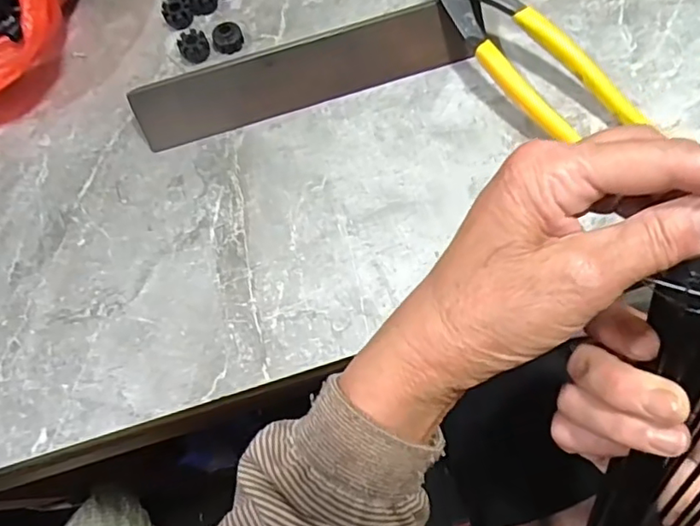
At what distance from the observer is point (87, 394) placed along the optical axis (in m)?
0.310

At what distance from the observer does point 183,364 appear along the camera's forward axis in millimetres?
311

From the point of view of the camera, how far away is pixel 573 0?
38.0cm

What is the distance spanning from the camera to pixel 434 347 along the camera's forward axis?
213 millimetres

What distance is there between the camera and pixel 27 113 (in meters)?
0.381

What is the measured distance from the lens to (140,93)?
34.8 cm

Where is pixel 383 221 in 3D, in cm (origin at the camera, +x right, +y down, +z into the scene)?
(1.9, -2.3, 33.3)

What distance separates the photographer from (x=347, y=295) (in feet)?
1.044

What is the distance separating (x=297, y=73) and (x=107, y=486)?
42.8cm

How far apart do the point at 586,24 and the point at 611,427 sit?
0.833 ft

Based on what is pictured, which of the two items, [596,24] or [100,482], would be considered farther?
[100,482]

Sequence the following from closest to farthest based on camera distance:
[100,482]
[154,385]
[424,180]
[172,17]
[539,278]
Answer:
1. [539,278]
2. [154,385]
3. [424,180]
4. [172,17]
5. [100,482]

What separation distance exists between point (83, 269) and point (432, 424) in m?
0.220

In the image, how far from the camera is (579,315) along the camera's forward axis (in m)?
0.201

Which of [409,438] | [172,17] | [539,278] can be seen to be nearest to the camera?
[539,278]

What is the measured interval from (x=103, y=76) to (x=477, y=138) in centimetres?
24.6

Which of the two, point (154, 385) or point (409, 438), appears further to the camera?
point (154, 385)

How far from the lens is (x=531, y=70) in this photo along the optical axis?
1.190 ft

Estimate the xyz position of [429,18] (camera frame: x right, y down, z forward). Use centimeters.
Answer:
(4.9, -14.9, 35.6)

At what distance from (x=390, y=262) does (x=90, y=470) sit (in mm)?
389

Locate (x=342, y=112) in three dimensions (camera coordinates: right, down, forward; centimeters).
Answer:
(-0.4, -9.3, 36.1)

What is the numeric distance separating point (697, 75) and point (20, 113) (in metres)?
0.425

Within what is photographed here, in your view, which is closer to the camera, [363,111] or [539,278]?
[539,278]
